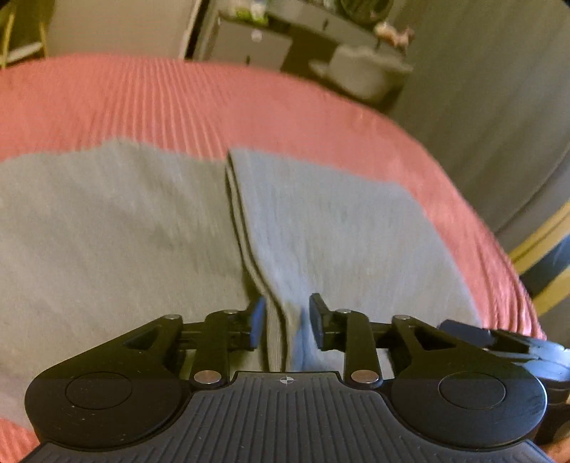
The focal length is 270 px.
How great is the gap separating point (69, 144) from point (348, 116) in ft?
1.781

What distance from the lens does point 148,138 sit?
0.858 ft

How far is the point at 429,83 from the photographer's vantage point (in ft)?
3.939

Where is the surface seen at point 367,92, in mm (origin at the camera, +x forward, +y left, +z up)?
(1282, -446, 802)

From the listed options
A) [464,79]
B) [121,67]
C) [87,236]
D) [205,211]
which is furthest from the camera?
[464,79]

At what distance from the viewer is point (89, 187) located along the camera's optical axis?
0.549 ft

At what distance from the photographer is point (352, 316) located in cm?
10.1

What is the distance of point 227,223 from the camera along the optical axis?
0.662ft

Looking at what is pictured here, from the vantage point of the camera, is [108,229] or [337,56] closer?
[108,229]

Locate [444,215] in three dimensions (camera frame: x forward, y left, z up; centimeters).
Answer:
(48.1, -32.4, 4.5)

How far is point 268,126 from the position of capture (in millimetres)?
368

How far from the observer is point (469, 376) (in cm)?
5.2

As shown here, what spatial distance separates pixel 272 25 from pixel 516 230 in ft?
5.540

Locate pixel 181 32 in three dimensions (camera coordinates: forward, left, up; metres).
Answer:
(1.185, 0.640, 1.242)

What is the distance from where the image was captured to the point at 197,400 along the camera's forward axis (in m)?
0.052

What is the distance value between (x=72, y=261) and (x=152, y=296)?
0.203 feet

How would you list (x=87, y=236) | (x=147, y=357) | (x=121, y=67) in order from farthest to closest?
(x=121, y=67), (x=87, y=236), (x=147, y=357)

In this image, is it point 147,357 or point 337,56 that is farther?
point 337,56

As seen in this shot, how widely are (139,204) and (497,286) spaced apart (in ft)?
1.978

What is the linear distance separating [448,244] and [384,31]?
170.7 cm

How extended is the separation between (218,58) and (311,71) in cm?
54.5

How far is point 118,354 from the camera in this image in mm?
61

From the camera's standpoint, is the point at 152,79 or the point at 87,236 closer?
the point at 87,236
